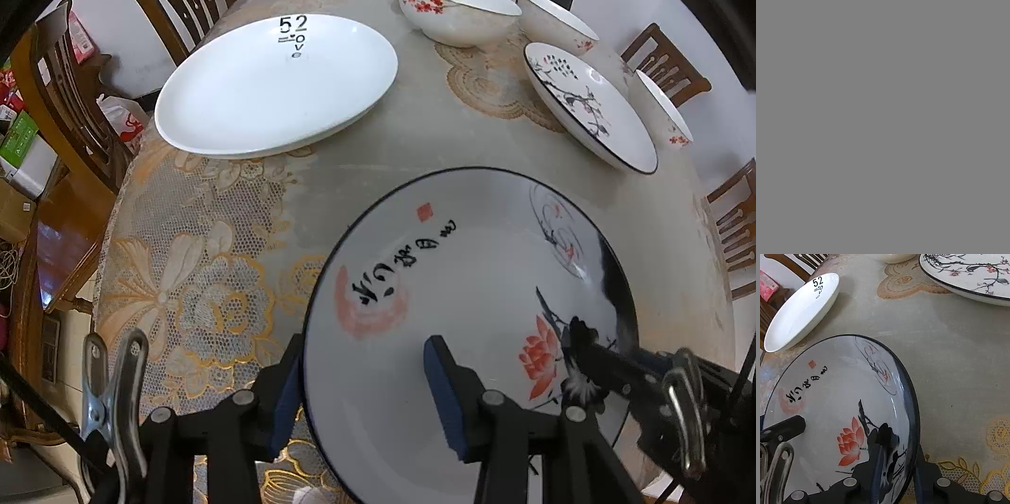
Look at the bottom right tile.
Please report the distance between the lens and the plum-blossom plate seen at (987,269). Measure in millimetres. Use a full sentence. From where the picture was taken, the plum-blossom plate seen at (987,269) is about 166 millimetres away.
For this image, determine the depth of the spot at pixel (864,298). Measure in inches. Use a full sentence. The spot at pixel (864,298) has a depth from the camera of 9.1 inches.
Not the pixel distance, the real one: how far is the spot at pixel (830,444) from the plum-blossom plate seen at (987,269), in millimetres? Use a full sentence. The spot at pixel (830,444) and the plum-blossom plate seen at (987,269) sit about 278 millimetres from each other.
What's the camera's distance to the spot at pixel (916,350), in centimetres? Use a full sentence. In camera coordinates, the spot at pixel (916,350) has a depth of 16.0 centimetres.
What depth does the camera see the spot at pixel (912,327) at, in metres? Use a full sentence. The camera sees the spot at pixel (912,327) at a depth of 0.174 metres.
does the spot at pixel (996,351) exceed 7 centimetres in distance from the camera yep
